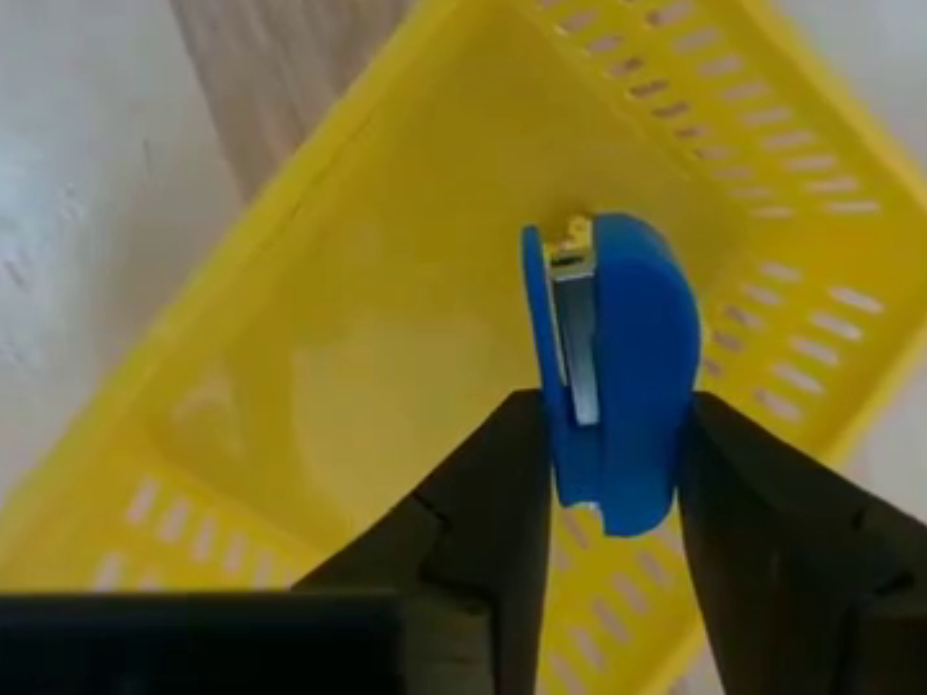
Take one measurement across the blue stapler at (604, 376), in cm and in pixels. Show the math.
Actual span ≈ 1.9 cm
Edges: (542, 386), (700, 362)
Apparent span = √((700 - 542)² + (386 - 362)²) = 160 px
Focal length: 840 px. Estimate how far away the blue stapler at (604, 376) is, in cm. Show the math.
Depth = focal length × actual span / apparent span = 840 × 1.9 / 160 = 10.0 cm
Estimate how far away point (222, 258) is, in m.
0.119
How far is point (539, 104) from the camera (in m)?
0.187
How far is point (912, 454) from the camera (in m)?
0.241
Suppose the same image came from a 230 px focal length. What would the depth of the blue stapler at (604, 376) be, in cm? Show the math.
Depth = focal length × actual span / apparent span = 230 × 1.9 / 160 = 2.7 cm
